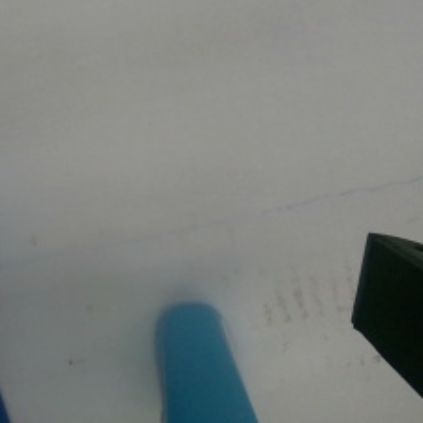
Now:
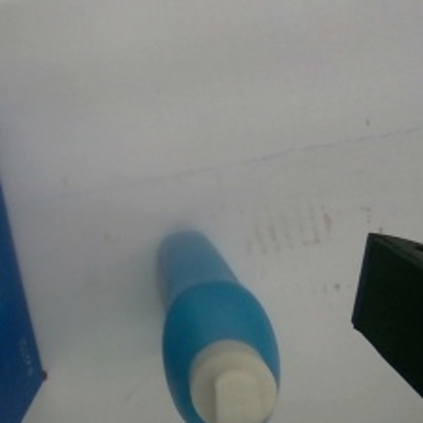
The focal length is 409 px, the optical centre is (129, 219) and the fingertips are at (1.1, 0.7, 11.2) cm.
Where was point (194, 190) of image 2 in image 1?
[200, 250]
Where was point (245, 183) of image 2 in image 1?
[265, 239]
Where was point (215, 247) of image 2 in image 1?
[226, 317]
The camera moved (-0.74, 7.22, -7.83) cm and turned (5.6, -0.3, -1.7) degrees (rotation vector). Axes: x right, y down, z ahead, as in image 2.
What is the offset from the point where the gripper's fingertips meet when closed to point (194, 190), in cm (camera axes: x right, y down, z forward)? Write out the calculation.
Same point in image 1: (200, 250)
Lens distortion: small
With the camera's turn undone = (200, 250) rotated by (-5.6, 0.3, 1.7) degrees = (202, 293)
Disparity in y = 293 − 190 = 103 px
Pixels from centre = 293 − 219 = 74 px
Depth = (focal length × move down − pixels from centre × move ahead) / disparity = (409 × 7.22 − 74 × (-7.83)) / 103 = (2952.98 − (-579.42)) / 103 = 3532.4 / 103 = 34.3 cm
Right of the camera = (x − centre x) × depth / focal length = (194 − 129) × 34.3 / 409 = 5.5 cm
Down from the camera = (y − centre y) × depth / focal length = (190 − 219) × 34.3 / 409 = -2.4 cm
Offset = (right, down, depth) − fingertips = (5.5, -2.4, 34.3) − (1.1, 0.7, 11.2) = (4.4, -3.1, 23.1) cm
Would closing now pinch that exact spot? no
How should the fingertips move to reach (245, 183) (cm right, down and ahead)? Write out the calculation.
Same point in image 1: (265, 239)
Lens distortion: small
With the camera's turn undone = (265, 239) rotated by (-5.6, 0.3, 1.7) degrees = (268, 284)
Disparity in y = 284 − 183 = 101 px
Pixels from centre = 284 − 219 = 65 px
Depth = (focal length × move down − pixels from centre × move ahead) / disparity = (409 × 7.22 − 65 × (-7.83)) / 101 = (2952.98 − (-508.95)) / 101 = 3461.93 / 101 = 34.3 cm
Right of the camera = (x − centre x) × depth / focal length = (245 − 129) × 34.3 / 409 = 9.7 cm
Down from the camera = (y − centre y) × depth / focal length = (183 − 219) × 34.3 / 409 = -3.0 cm
Offset = (right, down, depth) − fingertips = (9.7, -3.0, 34.3) − (1.1, 0.7, 11.2) = (8.6, -3.7, 23.1) cm
Would closing now pinch that exact spot? no
